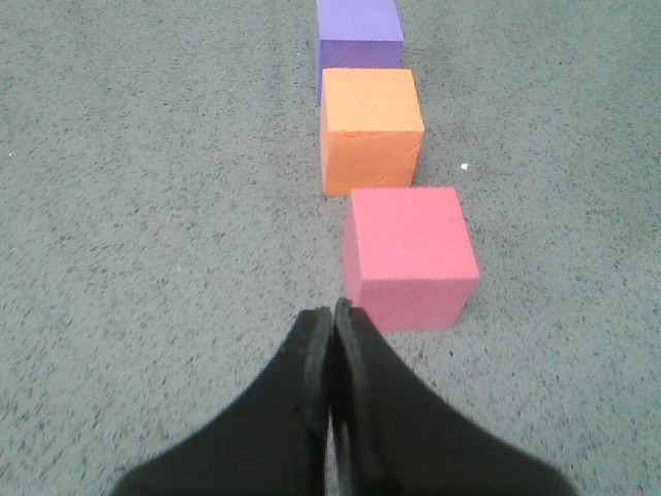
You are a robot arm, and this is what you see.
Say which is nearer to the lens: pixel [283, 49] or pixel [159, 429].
pixel [159, 429]
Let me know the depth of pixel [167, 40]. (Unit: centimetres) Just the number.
45
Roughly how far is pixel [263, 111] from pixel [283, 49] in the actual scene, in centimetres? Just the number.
8
